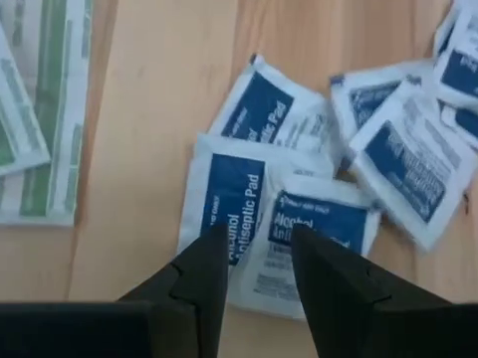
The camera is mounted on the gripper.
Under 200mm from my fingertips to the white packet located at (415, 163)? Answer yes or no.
Yes
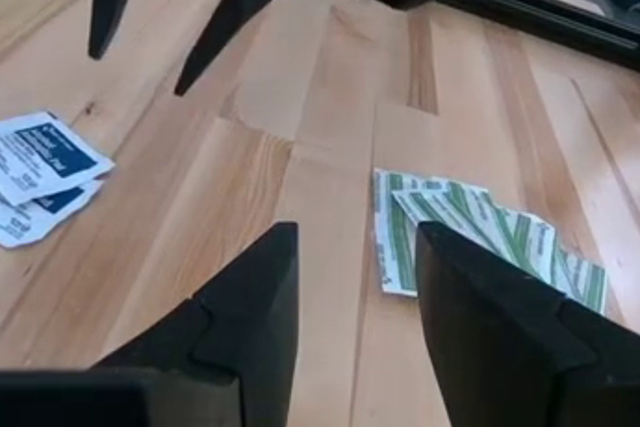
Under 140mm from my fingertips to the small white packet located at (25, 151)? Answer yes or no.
No
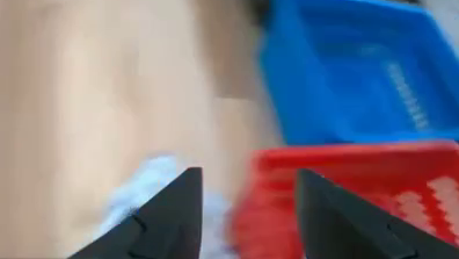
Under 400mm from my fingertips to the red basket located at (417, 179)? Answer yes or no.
Yes
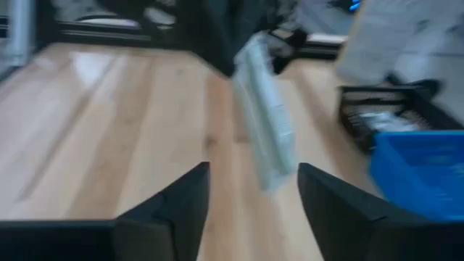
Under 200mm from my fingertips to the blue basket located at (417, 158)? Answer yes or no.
No
